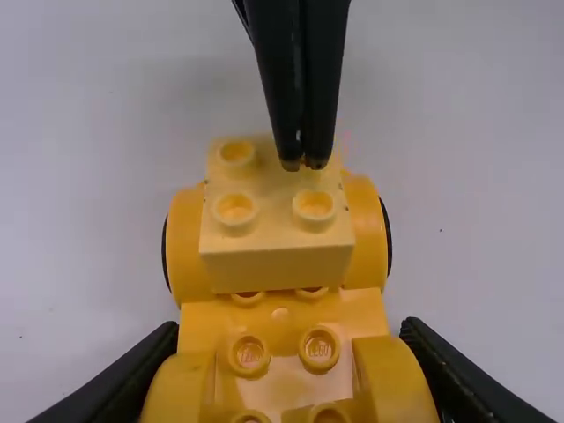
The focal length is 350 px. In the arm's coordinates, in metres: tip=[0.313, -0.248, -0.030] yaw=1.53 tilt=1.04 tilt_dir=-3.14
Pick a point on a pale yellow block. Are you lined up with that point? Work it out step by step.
Pale yellow block: pixel (276, 263)
Going straight down, the gripper lands at: (291, 339)
Offset right in the image: about 0.000 m
Offset up in the image: about 0.008 m
Image right, in the arm's axes = (cos(yaw), sin(yaw)) = (cos(1.53), sin(1.53)) = (0.041, 0.999)
Image up, in the arm's axes = (-sin(yaw), cos(yaw)) = (-0.999, 0.041)
Move = offset right * image right + offset up * image up = 0.000 * (0.041, 0.999) + 0.008 * (-0.999, 0.041) = (-0.008, 0.000) m
New position = tip + move = (0.313, -0.248) + (-0.008, 0.000) = (0.305, -0.248) m
Distance to move = sqrt((-0.008)^2 + 0.000^2) = 0.008 m
Lined up (within 0.02 m)? 0.008 < 0.02, so yes
